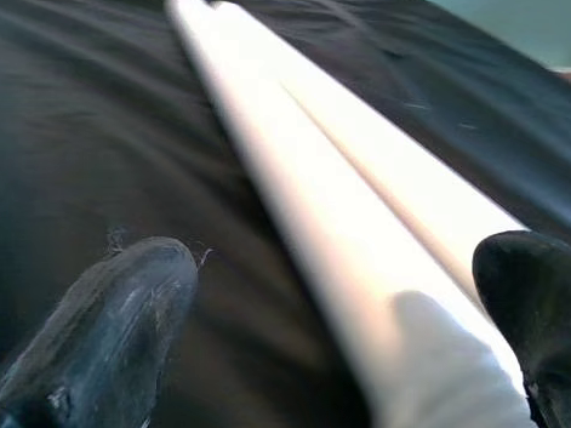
How much distance lies between the spot at (x=125, y=33) and the spot at (x=489, y=386), point to point (millimetres)?
341
Check which of the spot at (x=125, y=33) and the spot at (x=86, y=337) is farther from the camera.
spot at (x=125, y=33)
How much further from the lens than the spot at (x=72, y=355) is the spot at (x=489, y=386) (millimetres)?
38
Quick one: the spot at (x=159, y=204) or the spot at (x=475, y=336), which is farther out from the camera?
spot at (x=159, y=204)
Between the spot at (x=86, y=337) and the spot at (x=475, y=336), what's the distance (millimetres)?
81
Please report the distance between the lens and the spot at (x=490, y=252). [millimetres]
95
